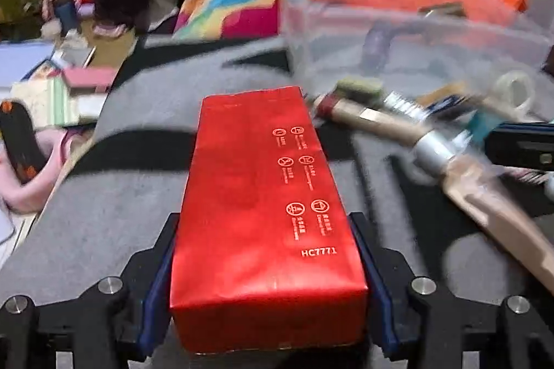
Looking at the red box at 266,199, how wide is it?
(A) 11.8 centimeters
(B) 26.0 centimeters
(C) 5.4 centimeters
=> C
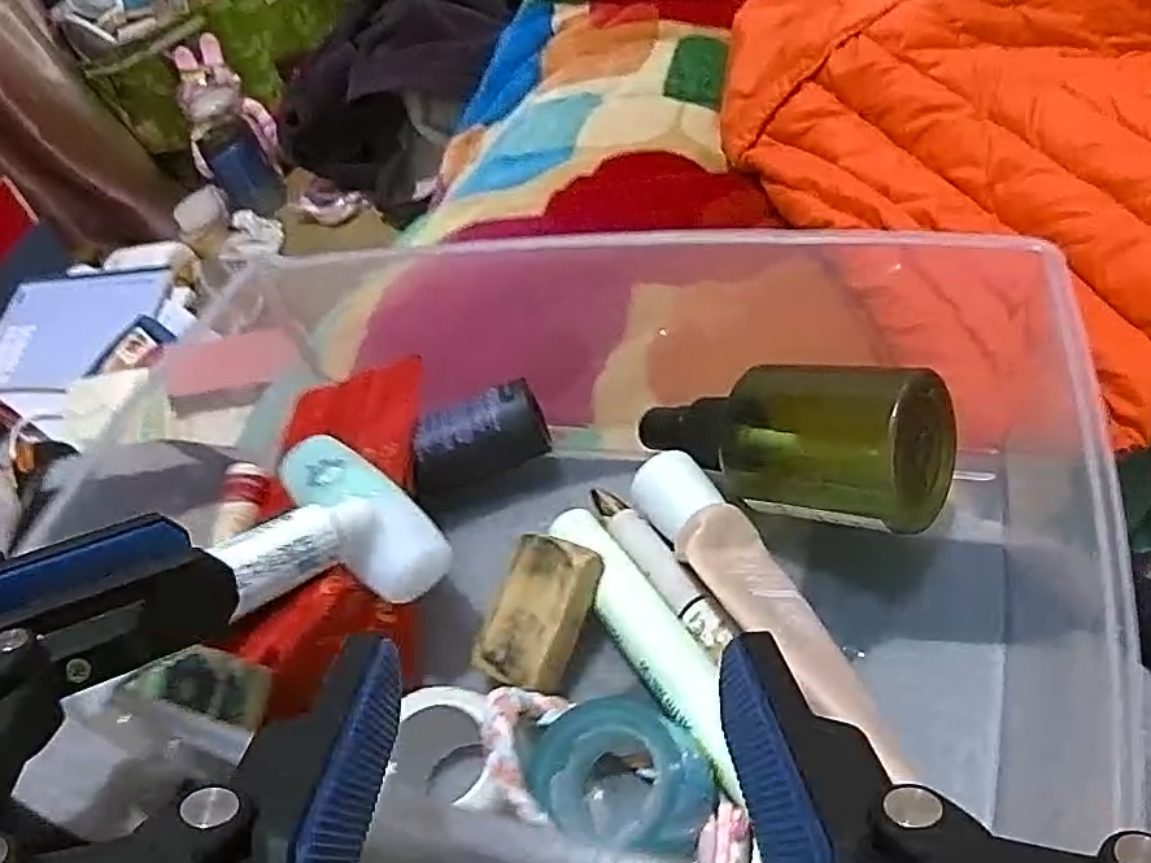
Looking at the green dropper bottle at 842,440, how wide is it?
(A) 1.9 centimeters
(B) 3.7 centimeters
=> B
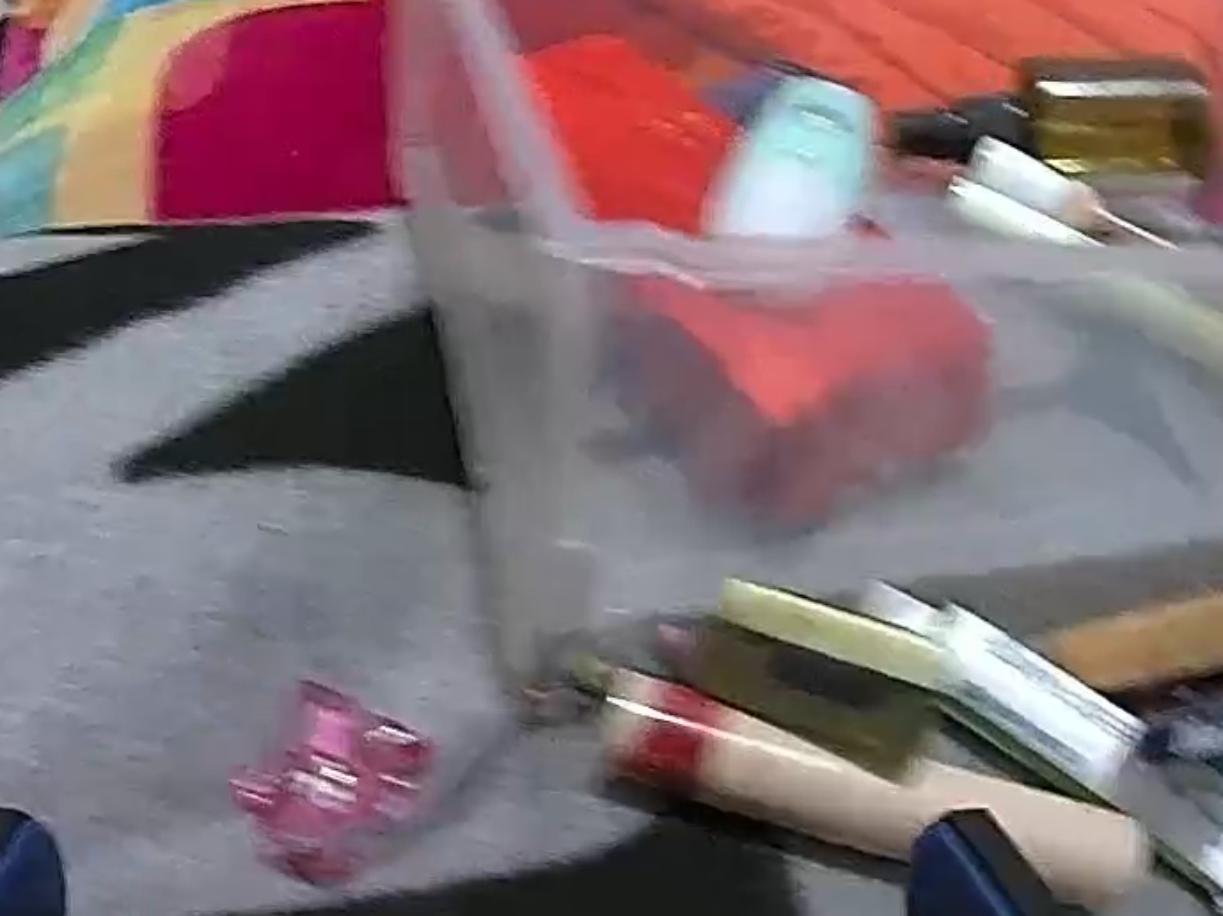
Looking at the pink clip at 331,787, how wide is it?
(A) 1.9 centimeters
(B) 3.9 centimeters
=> A
